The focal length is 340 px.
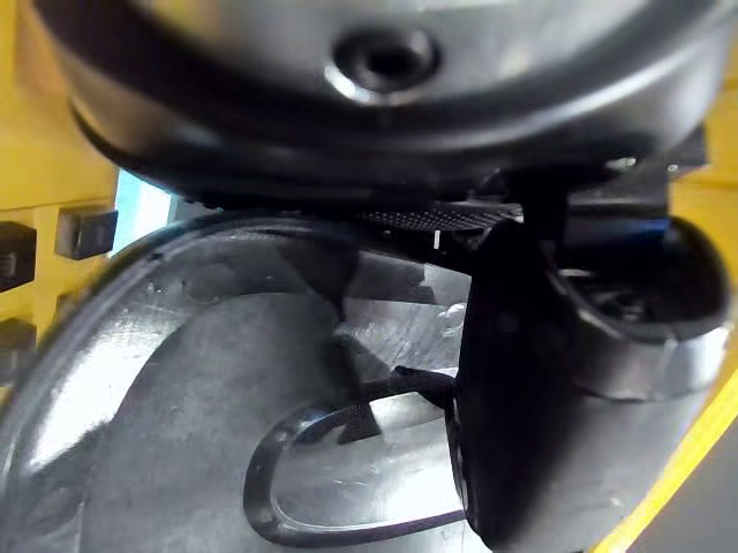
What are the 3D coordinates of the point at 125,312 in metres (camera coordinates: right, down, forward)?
(-0.051, 0.004, 0.068)

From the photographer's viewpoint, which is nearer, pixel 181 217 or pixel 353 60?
pixel 353 60

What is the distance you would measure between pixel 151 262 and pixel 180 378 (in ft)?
0.10

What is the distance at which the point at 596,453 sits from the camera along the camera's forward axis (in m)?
0.05

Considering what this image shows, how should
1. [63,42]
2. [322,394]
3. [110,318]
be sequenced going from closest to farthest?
1. [63,42]
2. [110,318]
3. [322,394]

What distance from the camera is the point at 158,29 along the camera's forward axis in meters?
0.04

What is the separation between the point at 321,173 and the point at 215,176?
0.02 metres

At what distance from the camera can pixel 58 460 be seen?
6.7cm

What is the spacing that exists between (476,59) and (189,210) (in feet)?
0.18

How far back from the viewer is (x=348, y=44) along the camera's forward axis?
4.2 centimetres

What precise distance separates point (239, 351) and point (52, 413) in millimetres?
36

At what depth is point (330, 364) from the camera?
0.321ft

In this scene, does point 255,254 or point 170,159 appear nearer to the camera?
point 170,159

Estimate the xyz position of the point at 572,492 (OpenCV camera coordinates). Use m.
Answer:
(0.031, 0.032, 0.056)

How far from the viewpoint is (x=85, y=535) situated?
0.08 meters

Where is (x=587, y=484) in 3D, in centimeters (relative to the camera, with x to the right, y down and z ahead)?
(3.3, 3.0, 5.5)

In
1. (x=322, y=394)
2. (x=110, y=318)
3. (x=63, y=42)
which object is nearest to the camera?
(x=63, y=42)

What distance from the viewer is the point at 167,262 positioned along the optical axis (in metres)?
0.07

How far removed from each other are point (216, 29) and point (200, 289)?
0.05 meters

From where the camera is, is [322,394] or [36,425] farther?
[322,394]

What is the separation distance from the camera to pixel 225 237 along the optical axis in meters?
0.07

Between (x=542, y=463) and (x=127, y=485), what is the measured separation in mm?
92

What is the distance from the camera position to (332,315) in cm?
9.1
